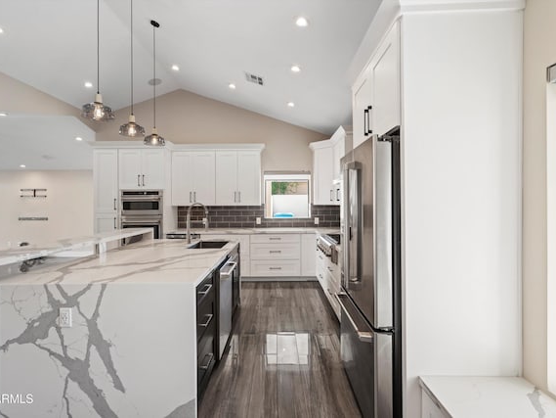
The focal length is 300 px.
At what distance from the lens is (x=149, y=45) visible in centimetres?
419

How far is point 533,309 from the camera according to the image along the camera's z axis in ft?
4.53

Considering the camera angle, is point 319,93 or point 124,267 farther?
point 319,93

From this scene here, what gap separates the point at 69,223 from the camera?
8.10 metres

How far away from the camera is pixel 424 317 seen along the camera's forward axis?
1463 millimetres

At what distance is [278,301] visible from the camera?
13.7 feet

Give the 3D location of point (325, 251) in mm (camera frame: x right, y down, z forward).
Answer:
(609, 534, 3835)

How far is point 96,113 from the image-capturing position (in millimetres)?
2418

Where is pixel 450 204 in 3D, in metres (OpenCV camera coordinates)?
(0.83, -0.02, 1.46)

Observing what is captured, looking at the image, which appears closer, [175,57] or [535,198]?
[535,198]

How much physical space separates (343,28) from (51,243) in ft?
9.68

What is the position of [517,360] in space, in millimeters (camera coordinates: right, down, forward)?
(1145, 725, 1451)

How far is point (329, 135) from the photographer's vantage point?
18.9 feet

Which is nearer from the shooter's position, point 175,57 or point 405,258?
point 405,258

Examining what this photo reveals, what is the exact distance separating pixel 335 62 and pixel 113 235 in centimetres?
280

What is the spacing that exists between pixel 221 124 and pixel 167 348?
4774 mm

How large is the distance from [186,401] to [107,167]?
451 cm

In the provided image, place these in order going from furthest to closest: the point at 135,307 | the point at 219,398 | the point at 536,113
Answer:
the point at 219,398, the point at 135,307, the point at 536,113

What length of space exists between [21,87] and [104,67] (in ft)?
4.25

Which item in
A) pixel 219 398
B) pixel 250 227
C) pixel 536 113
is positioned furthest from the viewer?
pixel 250 227

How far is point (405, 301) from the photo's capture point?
1.47m

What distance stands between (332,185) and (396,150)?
349 centimetres

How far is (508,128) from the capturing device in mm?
1441
